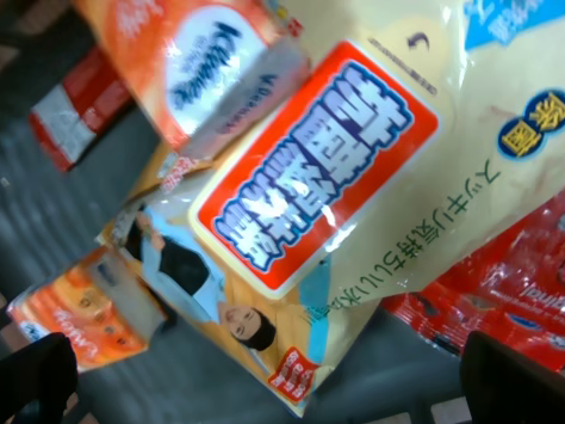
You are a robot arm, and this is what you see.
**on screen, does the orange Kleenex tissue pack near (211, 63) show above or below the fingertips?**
Above.

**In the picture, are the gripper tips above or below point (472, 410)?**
Above.

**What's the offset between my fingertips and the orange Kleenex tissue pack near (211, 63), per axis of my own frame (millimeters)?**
Left 15 millimetres, up 63 millimetres, forward 45 millimetres.

